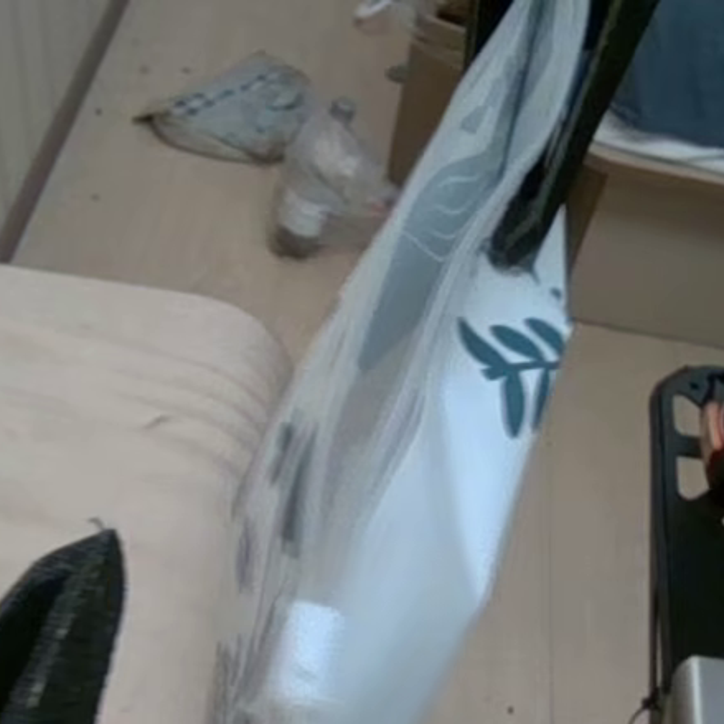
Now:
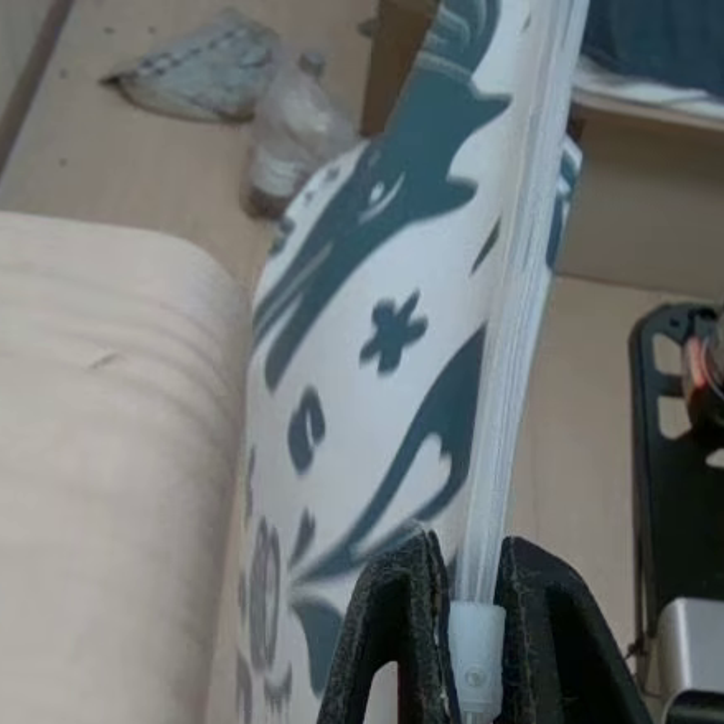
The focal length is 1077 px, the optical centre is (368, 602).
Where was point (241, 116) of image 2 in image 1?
[271, 157]
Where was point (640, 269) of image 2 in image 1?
[667, 321]
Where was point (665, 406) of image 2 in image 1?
[684, 467]
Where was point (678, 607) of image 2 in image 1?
[692, 665]
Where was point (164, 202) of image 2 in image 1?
[192, 238]
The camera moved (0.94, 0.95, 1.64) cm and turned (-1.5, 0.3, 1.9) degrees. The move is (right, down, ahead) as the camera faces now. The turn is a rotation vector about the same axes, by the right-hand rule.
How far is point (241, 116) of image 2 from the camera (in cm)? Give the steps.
In image 1: (271, 157)
Lens distortion: small
With the camera's turn undone = (271, 157) rotated by (1.5, -0.3, -1.9) degrees = (249, 127)
Parallax in y = 127 - 116 = 11 px
Pixels from centre = 127 - 602 = -475 px
Depth = (focal length * move down - pixels from centre * move ahead) / parallax = (1077 * 0.95 - (-475) * 1.64) / 11 = (1023.15 - (-779)) / 11 = 1802.15 / 11 = 163.8 cm
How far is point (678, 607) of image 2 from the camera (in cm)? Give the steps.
In image 1: (692, 665)
Lens distortion: small
With the camera's turn undone = (692, 665) rotated by (1.5, -0.3, -1.9) degrees = (687, 626)
Parallax in y = 626 - 607 = 19 px
Pixels from centre = 626 - 602 = 24 px
Depth = (focal length * move down - pixels from centre * move ahead) / parallax = (1077 * 0.95 - 24 * 1.64) / 19 = (1023.15 - 39.36) / 19 = 983.79 / 19 = 51.8 cm
